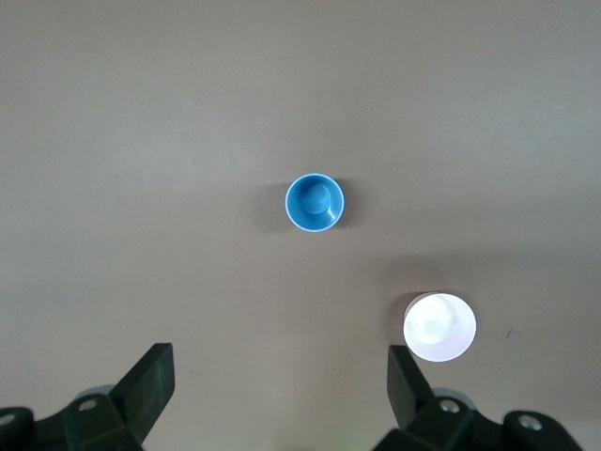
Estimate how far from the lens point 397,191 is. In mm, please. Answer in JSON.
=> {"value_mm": 613}
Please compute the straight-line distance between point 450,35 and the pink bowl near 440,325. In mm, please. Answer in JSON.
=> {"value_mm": 480}
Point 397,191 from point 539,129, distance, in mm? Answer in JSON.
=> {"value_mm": 250}
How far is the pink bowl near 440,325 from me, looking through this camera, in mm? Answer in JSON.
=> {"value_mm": 629}
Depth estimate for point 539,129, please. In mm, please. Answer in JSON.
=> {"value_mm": 591}
